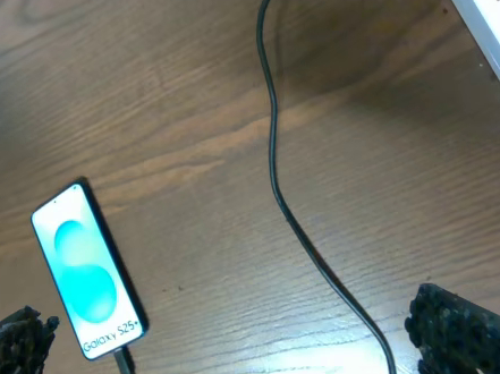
the phone size along longest axis: 15.7 cm
distance from camera to the phone: 33.9 cm
